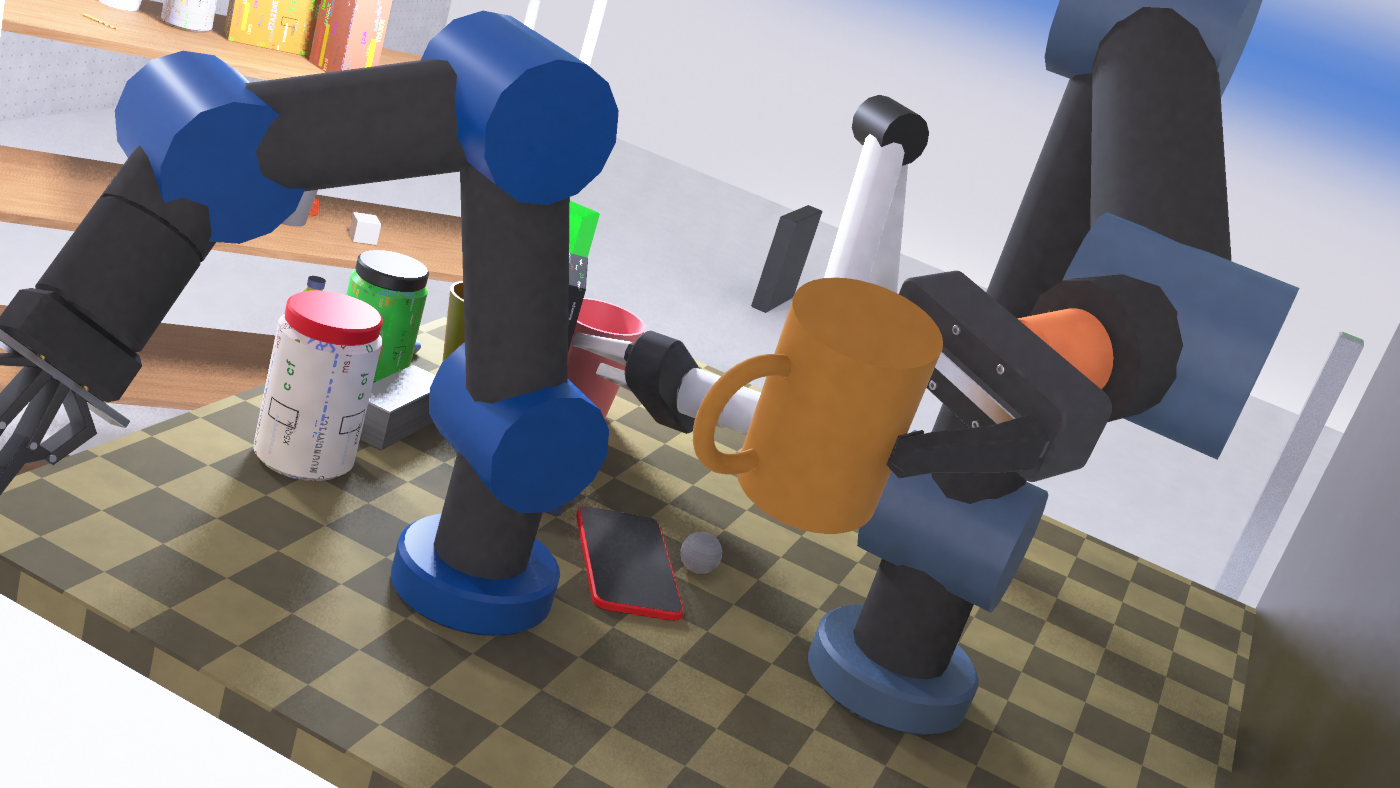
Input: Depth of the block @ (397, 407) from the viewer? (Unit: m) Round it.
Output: 1.3 meters
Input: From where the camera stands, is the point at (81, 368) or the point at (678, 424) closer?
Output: the point at (81, 368)
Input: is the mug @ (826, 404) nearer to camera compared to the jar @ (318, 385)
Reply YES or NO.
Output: YES
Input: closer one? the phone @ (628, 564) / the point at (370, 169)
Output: the point at (370, 169)
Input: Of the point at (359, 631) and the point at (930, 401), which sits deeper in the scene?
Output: the point at (930, 401)
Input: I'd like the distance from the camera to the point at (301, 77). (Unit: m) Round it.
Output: 1.0 meters
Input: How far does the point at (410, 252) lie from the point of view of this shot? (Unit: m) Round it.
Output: 2.6 meters
